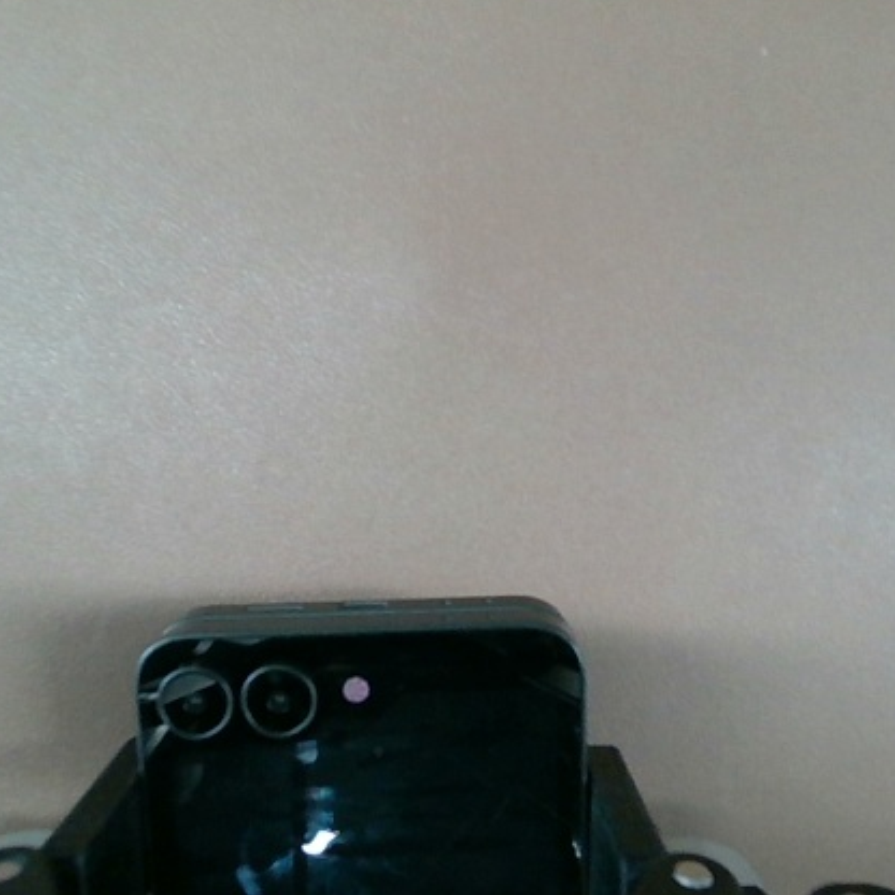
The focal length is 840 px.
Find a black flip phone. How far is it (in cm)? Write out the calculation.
Location: (364, 766)
Edge pixels: (146, 789), (583, 780)
Apparent size = √((583 - 146)² + (789 - 780)²) = 437 px
Actual size ≈ 6.8 cm
Distance = focal length · actual size / apparent size = 840 · 6.8 / 437 = 13.1 cm
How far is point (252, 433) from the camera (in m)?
0.162
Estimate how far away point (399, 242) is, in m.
0.168
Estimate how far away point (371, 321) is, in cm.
16.6
